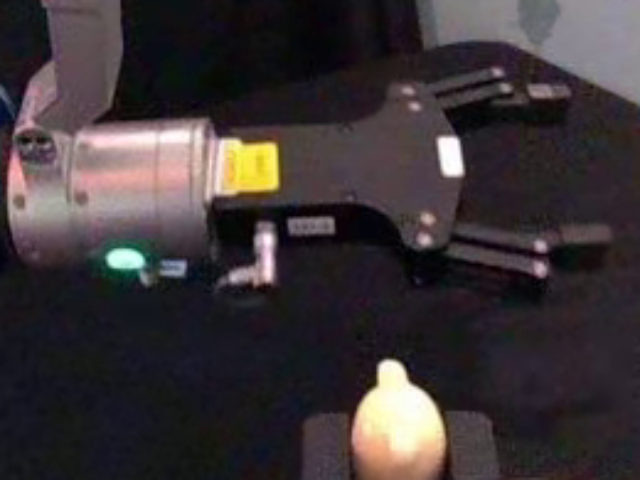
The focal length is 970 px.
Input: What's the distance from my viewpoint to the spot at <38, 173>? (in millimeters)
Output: Depth: 359 millimeters.
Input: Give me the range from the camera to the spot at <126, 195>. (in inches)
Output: Estimated at 14.3 inches.
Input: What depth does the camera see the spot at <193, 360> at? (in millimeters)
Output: 512 millimeters or so.
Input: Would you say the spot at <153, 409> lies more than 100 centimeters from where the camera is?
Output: No.
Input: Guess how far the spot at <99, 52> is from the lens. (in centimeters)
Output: Roughly 31.4 centimeters.
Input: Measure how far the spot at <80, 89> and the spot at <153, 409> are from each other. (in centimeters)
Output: It comes to 20.2 centimeters.
